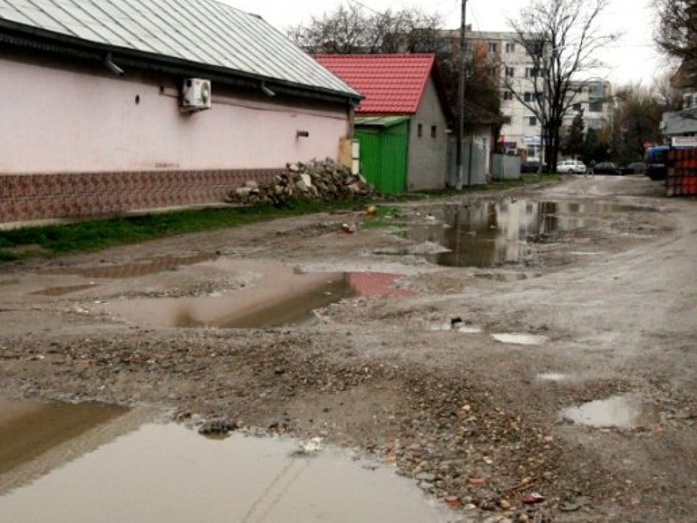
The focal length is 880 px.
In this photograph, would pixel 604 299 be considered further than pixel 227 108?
No

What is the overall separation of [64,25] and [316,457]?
1337 centimetres

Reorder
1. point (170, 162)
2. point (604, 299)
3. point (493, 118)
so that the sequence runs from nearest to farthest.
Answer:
point (604, 299) → point (170, 162) → point (493, 118)

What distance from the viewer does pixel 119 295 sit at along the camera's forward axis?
9.73 m

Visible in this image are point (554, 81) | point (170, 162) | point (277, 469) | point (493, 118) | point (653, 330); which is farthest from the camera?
point (554, 81)

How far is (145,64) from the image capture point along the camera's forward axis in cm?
1818

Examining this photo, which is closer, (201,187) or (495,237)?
(495,237)

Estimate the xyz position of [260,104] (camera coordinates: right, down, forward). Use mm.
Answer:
(-2407, -4259, 23783)

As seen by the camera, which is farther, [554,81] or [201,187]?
[554,81]

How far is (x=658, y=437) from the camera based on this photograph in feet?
16.6

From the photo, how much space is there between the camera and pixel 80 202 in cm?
1679

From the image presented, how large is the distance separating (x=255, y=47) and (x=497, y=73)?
44149 millimetres

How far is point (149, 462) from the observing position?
4.75 m

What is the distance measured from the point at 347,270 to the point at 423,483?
7.73 meters

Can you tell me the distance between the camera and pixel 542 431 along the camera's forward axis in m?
5.10

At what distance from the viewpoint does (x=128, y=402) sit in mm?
5717

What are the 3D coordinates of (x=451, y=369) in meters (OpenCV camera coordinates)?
(0.74, 0.78, 6.36)

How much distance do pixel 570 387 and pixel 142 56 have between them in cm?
1403

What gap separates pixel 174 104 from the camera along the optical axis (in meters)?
19.8

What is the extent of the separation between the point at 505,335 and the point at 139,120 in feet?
42.1

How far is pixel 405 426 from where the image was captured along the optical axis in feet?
17.2

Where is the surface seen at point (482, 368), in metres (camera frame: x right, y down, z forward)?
(0.98, 0.78, 6.43)

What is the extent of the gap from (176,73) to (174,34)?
1.67 meters
